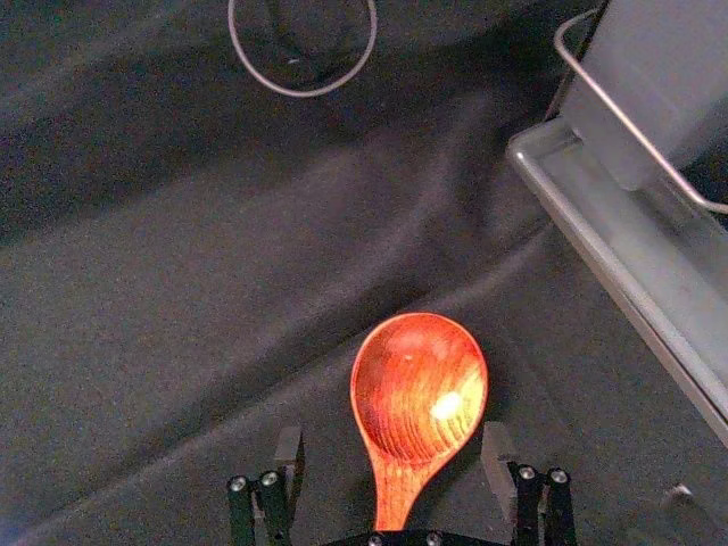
the wooden spoon at (420, 388) distance to camera = 0.211 m
the surface at (706, 313) distance to camera = 0.219 m
the surface at (615, 79) distance to camera = 0.197 m
